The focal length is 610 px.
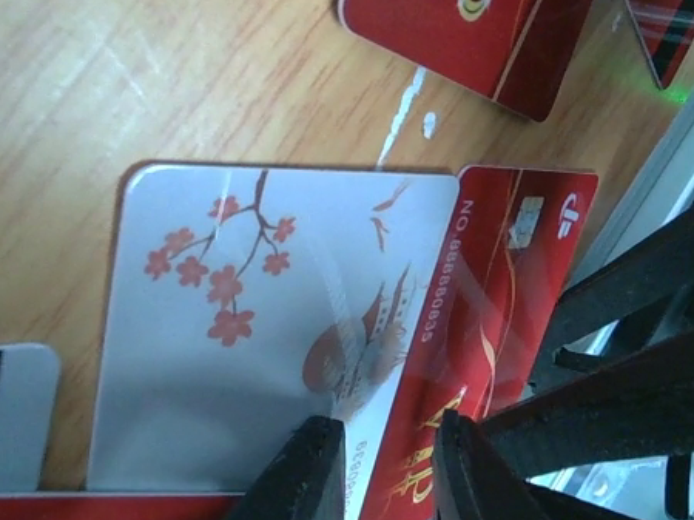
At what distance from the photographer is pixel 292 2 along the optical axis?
0.204ft

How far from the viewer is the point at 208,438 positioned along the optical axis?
8.1 cm

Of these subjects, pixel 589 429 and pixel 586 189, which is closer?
pixel 589 429

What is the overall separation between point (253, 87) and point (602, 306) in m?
0.11

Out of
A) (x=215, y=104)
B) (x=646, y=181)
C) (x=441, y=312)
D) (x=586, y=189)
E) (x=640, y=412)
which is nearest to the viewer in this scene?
(x=215, y=104)

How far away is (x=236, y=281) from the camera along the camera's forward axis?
2.87 inches

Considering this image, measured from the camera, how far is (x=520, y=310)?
13.2 centimetres

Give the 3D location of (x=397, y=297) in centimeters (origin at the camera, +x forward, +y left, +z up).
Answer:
(9.7, -0.8, -0.6)

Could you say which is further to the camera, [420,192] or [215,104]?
[420,192]

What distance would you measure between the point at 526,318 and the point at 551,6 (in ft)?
0.23

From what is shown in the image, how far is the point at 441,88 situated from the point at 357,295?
1.27 inches

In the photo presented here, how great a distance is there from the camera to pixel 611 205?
5.74 inches

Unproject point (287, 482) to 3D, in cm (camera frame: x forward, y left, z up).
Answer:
(7.2, 0.7, -2.6)

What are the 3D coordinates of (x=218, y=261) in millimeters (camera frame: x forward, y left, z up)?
(70, 14, 0)

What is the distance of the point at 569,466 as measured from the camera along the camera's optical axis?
9.9 cm

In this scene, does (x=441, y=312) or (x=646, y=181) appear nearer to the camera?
(x=441, y=312)

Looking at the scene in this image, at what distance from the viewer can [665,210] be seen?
170 millimetres

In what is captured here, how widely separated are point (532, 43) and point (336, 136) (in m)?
0.04

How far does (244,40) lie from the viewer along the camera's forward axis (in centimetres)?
6.0

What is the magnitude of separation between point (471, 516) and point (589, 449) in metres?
0.04

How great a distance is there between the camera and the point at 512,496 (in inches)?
2.63

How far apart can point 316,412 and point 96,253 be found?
47 millimetres

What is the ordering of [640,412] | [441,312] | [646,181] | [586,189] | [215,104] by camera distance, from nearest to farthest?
[215,104] < [640,412] < [441,312] < [586,189] < [646,181]
